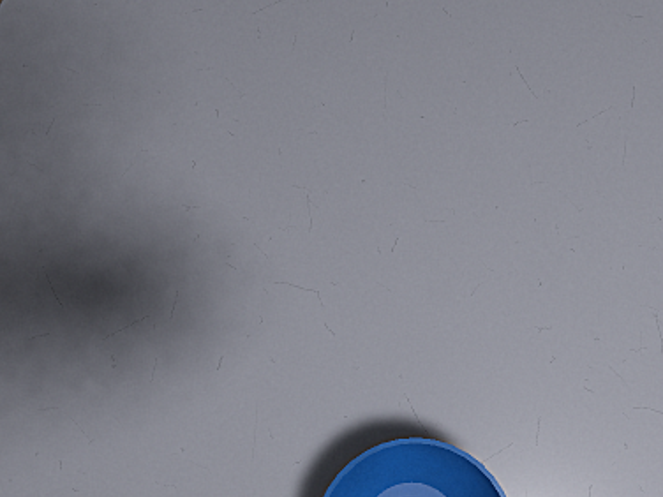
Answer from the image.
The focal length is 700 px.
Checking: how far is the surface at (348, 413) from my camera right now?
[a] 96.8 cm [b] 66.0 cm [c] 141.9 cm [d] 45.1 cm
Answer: d
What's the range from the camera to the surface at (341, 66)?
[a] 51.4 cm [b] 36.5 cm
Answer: a
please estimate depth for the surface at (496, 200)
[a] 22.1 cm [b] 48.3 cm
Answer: b
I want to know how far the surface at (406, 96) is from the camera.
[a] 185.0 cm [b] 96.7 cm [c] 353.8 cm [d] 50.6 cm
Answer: d
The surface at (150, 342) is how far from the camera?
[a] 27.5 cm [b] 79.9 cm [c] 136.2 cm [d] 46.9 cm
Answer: d
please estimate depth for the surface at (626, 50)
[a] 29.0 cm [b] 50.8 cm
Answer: b
